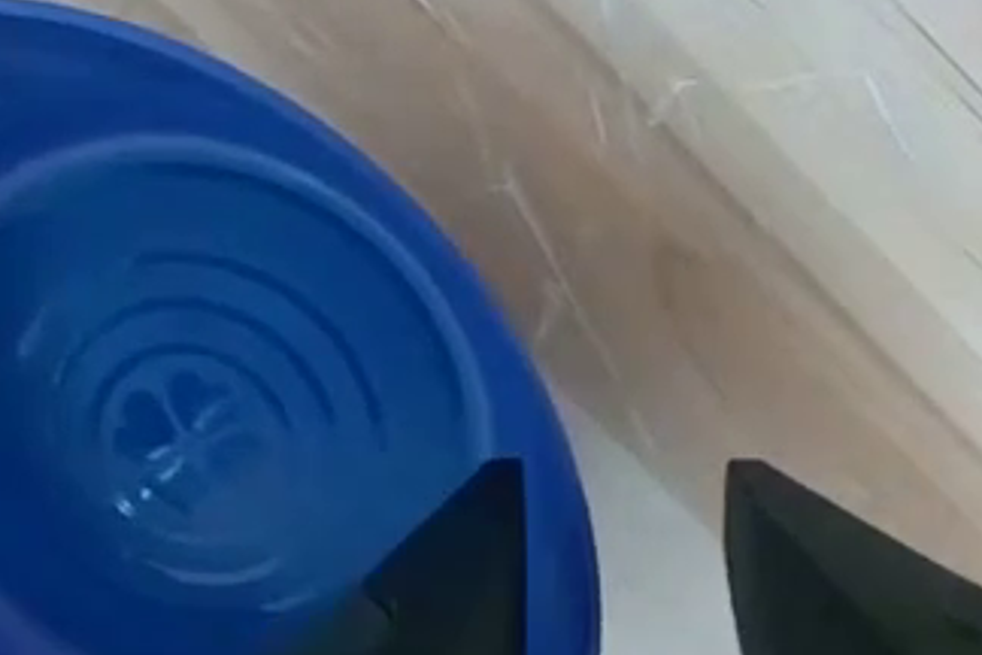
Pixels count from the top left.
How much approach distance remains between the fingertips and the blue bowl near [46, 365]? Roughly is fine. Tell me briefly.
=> The blue bowl near [46, 365]: 28 millimeters.
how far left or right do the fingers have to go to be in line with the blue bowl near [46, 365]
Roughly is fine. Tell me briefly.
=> Should be 77 millimeters left.
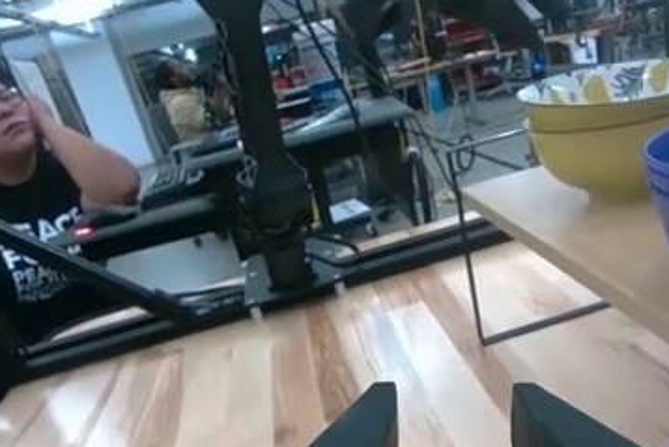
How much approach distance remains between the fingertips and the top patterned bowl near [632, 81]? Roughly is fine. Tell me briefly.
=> The top patterned bowl near [632, 81]: 321 millimeters.
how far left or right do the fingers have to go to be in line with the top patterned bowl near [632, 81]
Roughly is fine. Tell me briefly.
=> Should be 142 millimeters right.
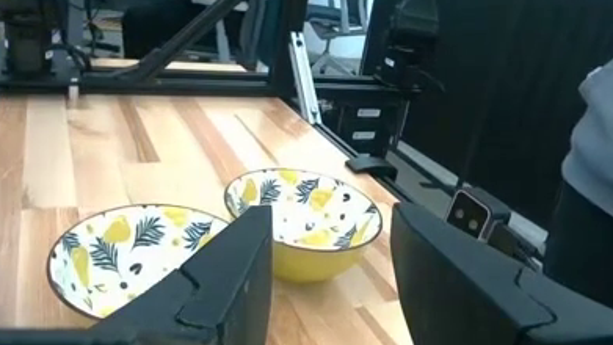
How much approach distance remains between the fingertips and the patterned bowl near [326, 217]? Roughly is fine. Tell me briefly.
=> The patterned bowl near [326, 217]: 292 millimeters.
